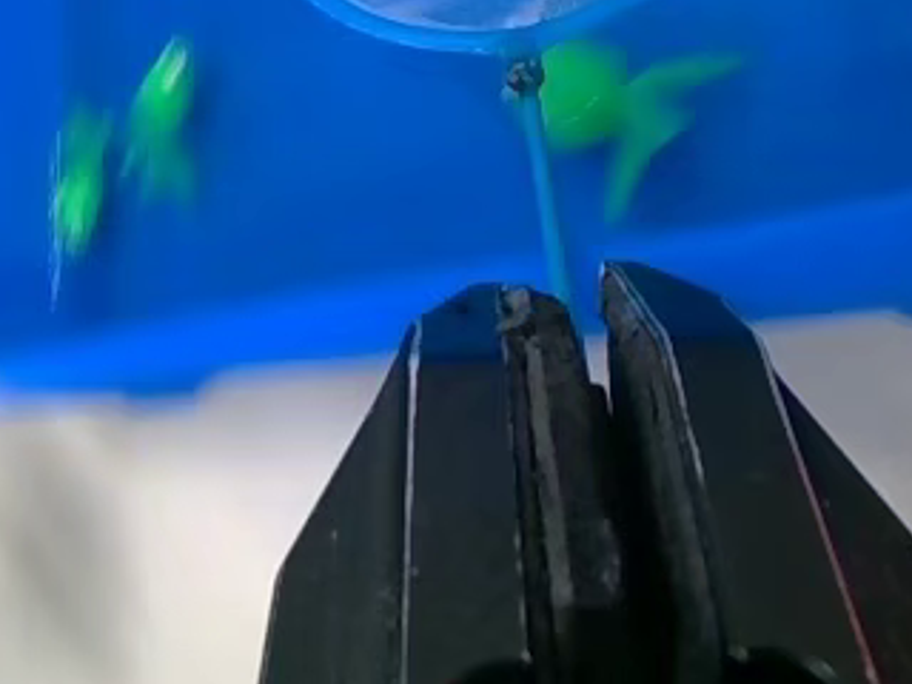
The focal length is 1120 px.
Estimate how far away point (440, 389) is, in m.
0.072
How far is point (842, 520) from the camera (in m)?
0.064
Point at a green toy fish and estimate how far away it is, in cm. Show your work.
Pixel: (161, 112)
Opposite edges: (157, 189), (162, 53)
Size in pixels = √((162 - 157)² + (189 - 53)²) = 136 px
True size ≈ 3.6 cm
Depth = focal length × true size / size in pixels = 1120 × 3.6 / 136 = 29.6 cm
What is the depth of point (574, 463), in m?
0.068
